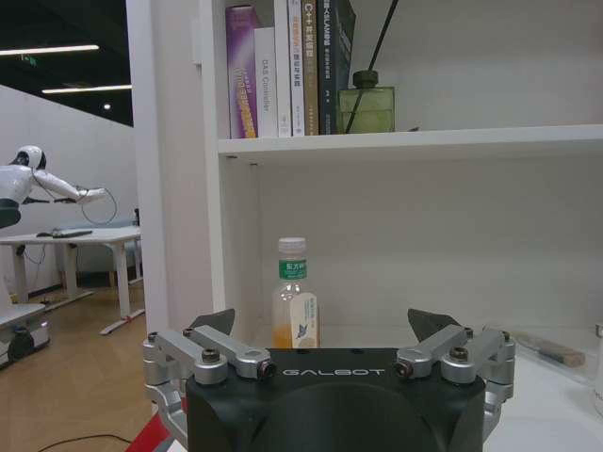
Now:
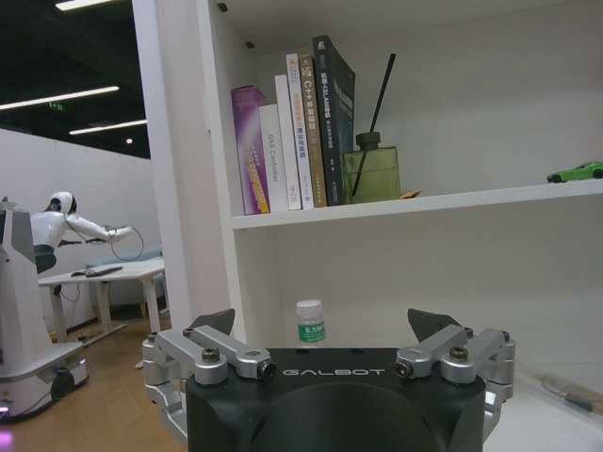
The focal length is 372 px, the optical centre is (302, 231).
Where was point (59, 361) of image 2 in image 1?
[19, 321]
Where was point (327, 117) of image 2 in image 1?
[326, 45]
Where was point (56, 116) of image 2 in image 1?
[27, 71]
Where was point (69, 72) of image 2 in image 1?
[44, 24]
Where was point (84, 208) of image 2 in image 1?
[54, 166]
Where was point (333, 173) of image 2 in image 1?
[327, 105]
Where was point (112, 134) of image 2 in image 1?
[89, 96]
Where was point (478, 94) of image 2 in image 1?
[478, 49]
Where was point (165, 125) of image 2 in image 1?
[149, 55]
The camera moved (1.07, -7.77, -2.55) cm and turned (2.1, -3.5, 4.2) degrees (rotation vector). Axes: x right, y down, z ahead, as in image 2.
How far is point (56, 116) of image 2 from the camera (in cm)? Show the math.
In image 1: (27, 71)
Lens distortion: small
Without the rotation = (27, 71) rotated by (-2.1, 3.5, -4.2) degrees = (54, 112)
Shift in y = 112 − 116 = -4 px, too small to triangulate
Depth by eye ≈ 653.7 cm
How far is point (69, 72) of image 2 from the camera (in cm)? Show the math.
In image 1: (44, 24)
Lens distortion: small
Without the rotation = (44, 24) rotated by (-2.1, 3.5, -4.2) degrees = (68, 67)
Shift in y = 67 − 72 = -5 px, too small to triangulate
Depth by eye ≈ 601.4 cm
